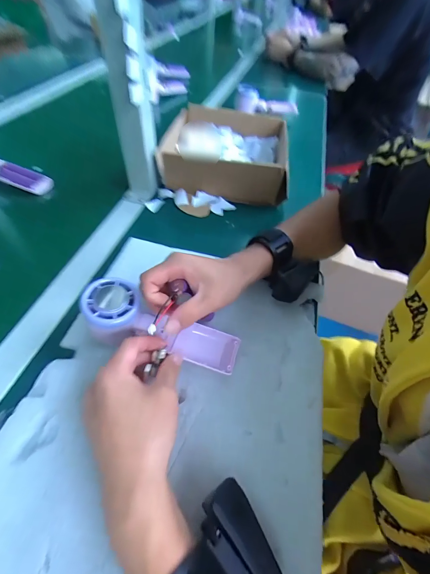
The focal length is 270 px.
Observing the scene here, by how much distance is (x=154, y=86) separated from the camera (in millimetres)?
726

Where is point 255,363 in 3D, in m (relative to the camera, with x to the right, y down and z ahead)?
(0.044, 0.083, 0.296)

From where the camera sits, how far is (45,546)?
19.8cm

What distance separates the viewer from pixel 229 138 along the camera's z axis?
1.849ft

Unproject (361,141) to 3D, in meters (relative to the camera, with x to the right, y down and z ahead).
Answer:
(0.742, -0.737, 1.386)

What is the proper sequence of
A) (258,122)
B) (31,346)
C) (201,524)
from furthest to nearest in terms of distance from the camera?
(258,122) → (31,346) → (201,524)

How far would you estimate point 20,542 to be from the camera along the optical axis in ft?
0.65

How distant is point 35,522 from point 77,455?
4.6 centimetres

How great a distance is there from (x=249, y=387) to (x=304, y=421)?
0.196 feet

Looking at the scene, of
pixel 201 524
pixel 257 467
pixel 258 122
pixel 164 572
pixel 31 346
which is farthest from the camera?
pixel 258 122

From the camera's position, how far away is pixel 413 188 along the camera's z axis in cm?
29.3

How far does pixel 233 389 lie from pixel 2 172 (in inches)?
20.24

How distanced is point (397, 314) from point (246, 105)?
671 mm

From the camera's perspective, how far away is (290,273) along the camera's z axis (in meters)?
0.33

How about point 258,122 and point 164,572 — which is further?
point 258,122

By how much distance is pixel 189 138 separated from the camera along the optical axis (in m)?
0.56

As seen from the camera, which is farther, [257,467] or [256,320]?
[256,320]

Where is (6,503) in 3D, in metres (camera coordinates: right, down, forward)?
(-0.161, 0.167, 0.210)

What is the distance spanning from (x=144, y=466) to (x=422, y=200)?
0.36 metres

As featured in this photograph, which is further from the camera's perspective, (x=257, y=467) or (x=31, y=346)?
(x=31, y=346)

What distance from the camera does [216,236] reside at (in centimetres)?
49.4

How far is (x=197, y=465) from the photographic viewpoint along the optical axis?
0.23m

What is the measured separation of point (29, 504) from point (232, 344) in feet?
0.69
